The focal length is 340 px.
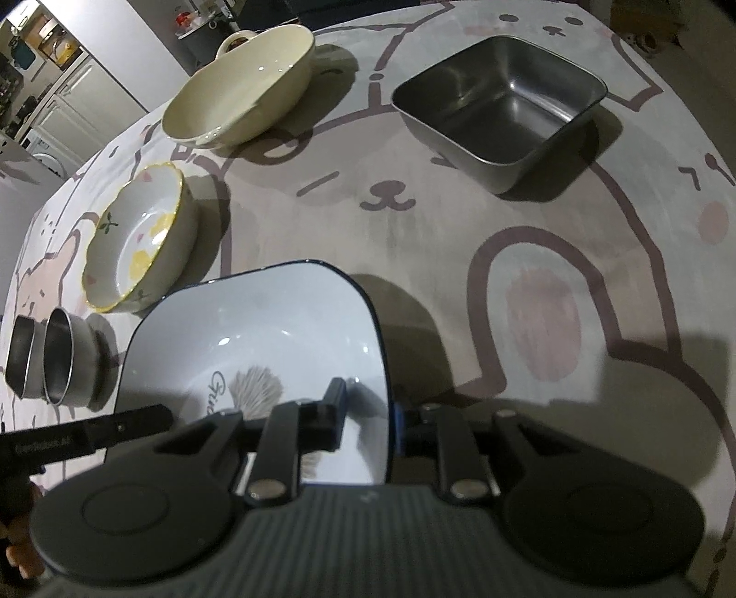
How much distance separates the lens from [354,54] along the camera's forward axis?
0.292 meters

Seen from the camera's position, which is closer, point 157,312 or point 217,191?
point 157,312

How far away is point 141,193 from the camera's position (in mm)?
297

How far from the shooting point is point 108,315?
27.8cm

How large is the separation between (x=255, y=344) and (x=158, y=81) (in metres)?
2.294

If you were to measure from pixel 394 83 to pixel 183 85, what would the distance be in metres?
0.249

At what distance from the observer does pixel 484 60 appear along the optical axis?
0.716ft

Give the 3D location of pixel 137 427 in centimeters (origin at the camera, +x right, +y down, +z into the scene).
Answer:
(-13.6, 6.8, 15.8)

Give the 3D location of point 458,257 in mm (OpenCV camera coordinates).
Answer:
(52, -32, 193)

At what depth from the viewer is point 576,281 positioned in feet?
0.553

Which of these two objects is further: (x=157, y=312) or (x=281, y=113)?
(x=281, y=113)

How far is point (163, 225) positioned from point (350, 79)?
0.763 ft

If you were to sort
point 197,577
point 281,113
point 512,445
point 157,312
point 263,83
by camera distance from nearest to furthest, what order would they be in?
point 197,577
point 512,445
point 157,312
point 281,113
point 263,83

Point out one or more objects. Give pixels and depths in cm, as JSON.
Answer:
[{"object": "pale cloth", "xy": [575, 285], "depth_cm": 16.8}, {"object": "square steel dish", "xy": [502, 111], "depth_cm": 21.8}]

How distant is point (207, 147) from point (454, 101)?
22.5 cm

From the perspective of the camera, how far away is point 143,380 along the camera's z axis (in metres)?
0.183

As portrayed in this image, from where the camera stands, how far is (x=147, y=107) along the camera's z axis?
161.9cm

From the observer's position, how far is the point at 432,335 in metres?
0.185
